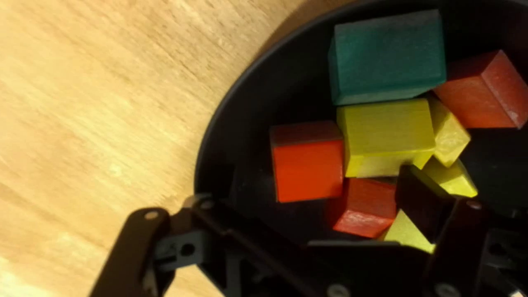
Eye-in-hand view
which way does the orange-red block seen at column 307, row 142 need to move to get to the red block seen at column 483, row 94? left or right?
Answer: right
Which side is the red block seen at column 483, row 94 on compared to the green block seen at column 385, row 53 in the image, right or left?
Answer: right
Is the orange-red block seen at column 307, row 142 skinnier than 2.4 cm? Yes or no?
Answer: no
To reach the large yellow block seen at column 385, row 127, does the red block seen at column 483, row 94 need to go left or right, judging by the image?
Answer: left
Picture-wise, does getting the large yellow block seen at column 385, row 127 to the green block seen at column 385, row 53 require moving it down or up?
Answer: up
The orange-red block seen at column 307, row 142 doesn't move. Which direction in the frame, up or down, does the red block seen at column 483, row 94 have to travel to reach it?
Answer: down
